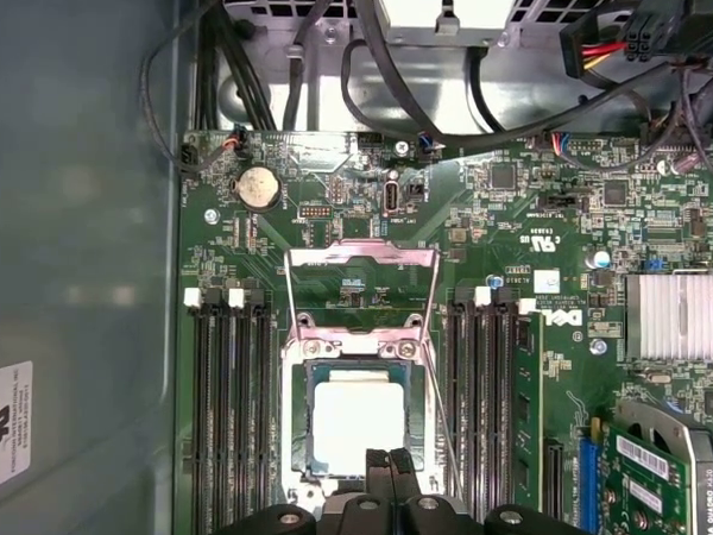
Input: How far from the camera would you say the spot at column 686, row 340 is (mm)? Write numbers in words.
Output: two hundred twenty-four millimetres
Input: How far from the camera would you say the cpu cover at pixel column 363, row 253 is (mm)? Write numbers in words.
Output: two hundred thirty-three millimetres
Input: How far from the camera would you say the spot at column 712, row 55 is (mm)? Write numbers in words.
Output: one hundred ninety-four millimetres
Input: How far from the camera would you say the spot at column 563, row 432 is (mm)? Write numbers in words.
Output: two hundred thirty-two millimetres
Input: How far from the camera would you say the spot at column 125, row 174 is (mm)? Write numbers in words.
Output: one hundred eighty-six millimetres
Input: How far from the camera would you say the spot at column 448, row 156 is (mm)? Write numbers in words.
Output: two hundred thirty-eight millimetres
